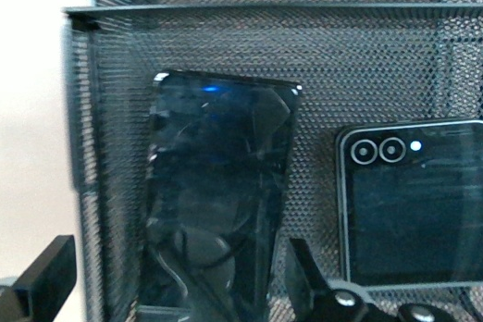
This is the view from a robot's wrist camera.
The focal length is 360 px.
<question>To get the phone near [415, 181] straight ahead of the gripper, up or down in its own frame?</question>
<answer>Up</answer>
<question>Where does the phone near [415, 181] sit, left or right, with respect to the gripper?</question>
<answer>Right</answer>
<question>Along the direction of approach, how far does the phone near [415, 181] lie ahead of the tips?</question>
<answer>~0.7 centimetres</answer>
